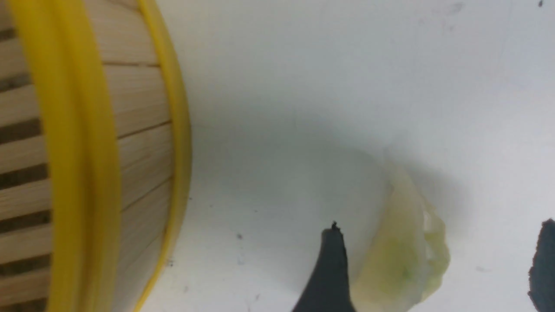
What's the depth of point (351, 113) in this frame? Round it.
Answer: 14 centimetres
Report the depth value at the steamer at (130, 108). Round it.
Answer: 11 centimetres
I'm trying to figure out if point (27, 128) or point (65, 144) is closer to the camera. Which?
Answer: point (65, 144)
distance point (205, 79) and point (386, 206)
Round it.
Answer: 8 centimetres
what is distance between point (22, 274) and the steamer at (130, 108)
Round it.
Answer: 7 centimetres
